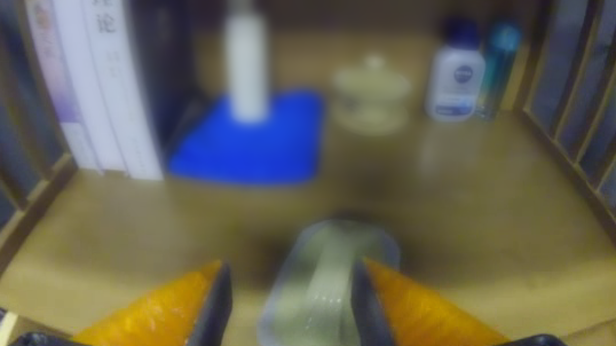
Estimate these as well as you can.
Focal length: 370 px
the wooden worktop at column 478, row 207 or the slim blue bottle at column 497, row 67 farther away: The slim blue bottle
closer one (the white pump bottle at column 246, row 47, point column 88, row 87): Point column 88, row 87
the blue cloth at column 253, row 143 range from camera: 14 in
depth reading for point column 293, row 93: 17 in
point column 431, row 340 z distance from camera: 4 in
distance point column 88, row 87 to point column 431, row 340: 12 in
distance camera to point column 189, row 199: 12 in
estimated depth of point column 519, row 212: 12 in
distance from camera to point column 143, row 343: 3 in
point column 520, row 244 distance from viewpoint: 10 in
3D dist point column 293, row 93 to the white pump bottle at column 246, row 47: 4 in
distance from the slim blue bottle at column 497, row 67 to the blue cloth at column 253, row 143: 12 in
